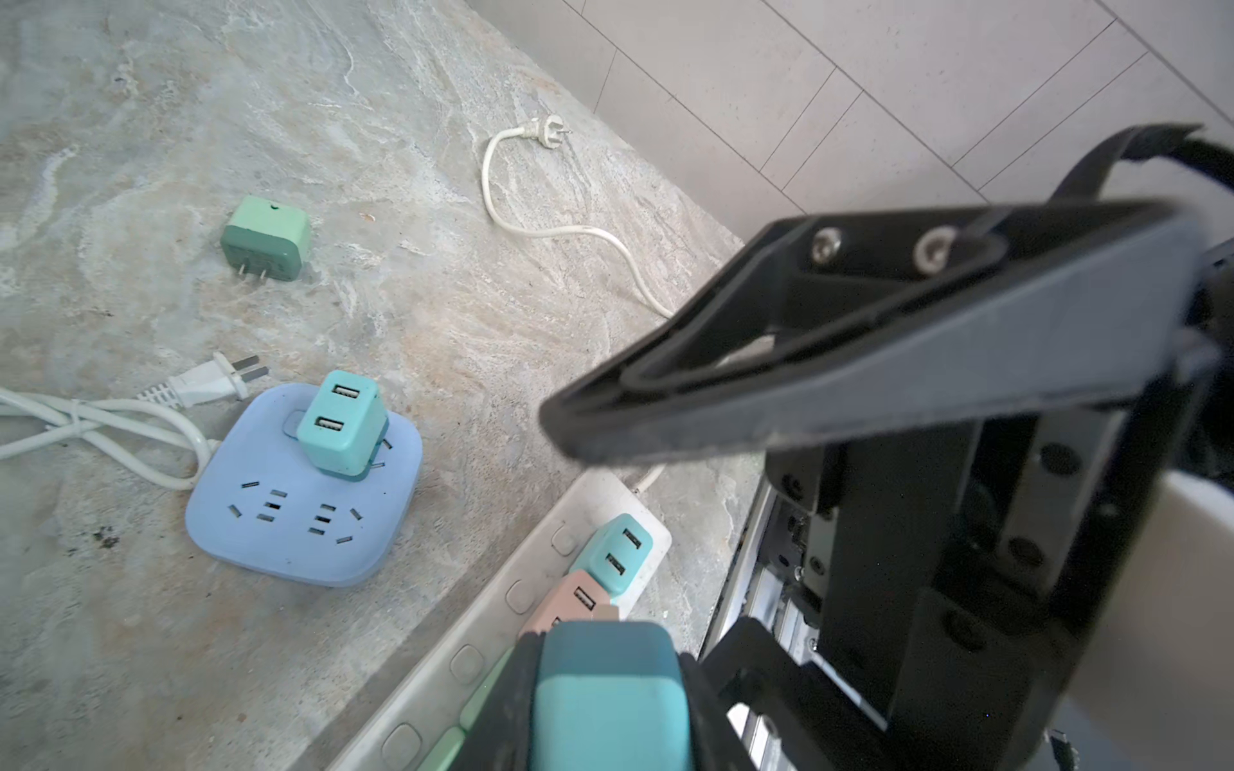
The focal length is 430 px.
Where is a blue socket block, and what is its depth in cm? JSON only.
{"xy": [610, 710], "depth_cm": 7.3}
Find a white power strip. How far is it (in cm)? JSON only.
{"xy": [421, 708], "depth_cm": 21.8}
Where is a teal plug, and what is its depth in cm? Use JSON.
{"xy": [344, 424], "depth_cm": 21.6}
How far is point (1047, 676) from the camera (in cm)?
8.1
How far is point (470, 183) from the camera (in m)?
0.423
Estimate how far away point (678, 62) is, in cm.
53.7
